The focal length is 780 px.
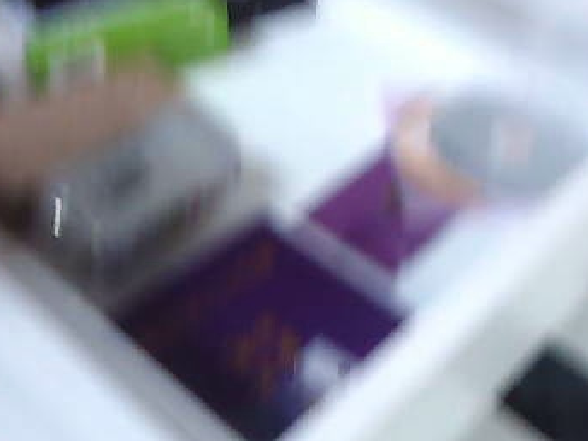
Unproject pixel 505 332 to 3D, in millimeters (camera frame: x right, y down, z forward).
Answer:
(105, 56, 380)

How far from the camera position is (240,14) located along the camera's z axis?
622 mm

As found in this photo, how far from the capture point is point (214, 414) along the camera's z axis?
39.0 centimetres

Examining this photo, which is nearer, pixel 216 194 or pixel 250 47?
pixel 216 194

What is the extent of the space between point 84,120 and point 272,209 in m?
0.137

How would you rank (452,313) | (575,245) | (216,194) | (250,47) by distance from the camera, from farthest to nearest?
1. (250,47)
2. (216,194)
3. (575,245)
4. (452,313)

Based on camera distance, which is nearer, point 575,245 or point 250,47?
point 575,245

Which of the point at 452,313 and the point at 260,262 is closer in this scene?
the point at 452,313

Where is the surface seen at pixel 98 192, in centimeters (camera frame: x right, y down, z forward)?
(-10.8, -1.5, 43.9)

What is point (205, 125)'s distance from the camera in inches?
19.37

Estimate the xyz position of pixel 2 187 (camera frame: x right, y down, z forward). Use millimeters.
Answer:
(-173, -20, 477)

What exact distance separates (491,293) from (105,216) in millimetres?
217

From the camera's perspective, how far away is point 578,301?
517mm

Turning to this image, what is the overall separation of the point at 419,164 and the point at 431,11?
0.107 metres

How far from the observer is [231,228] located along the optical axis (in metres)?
0.493

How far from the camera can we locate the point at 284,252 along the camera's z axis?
0.477 metres

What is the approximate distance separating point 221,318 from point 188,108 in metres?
0.171

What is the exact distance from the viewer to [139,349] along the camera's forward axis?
418 mm

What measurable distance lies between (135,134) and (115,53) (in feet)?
0.286

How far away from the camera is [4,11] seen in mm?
606

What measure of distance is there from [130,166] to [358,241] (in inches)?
5.76

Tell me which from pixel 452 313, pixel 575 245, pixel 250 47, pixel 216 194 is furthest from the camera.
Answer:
pixel 250 47

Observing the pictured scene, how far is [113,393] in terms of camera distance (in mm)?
298
